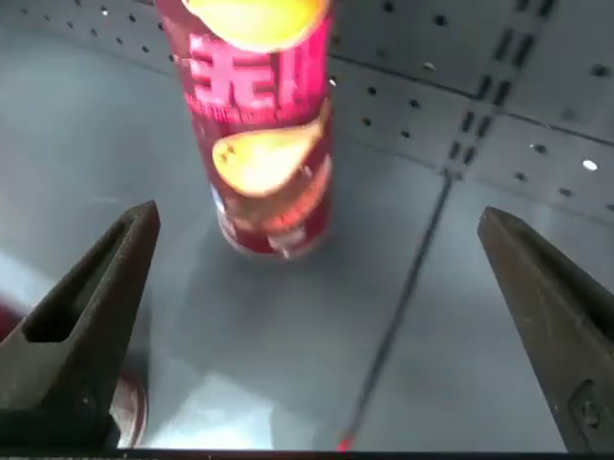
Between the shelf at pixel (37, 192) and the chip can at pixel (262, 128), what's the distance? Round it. 22 cm
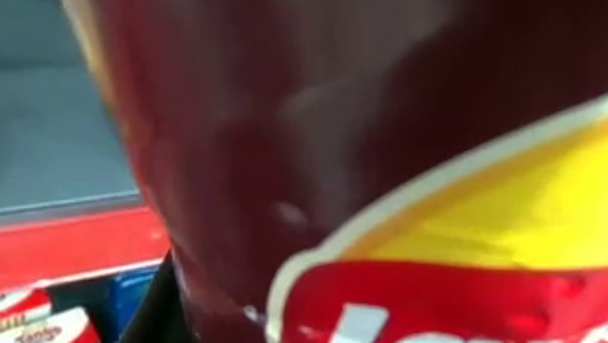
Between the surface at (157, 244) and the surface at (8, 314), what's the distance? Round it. 28 cm
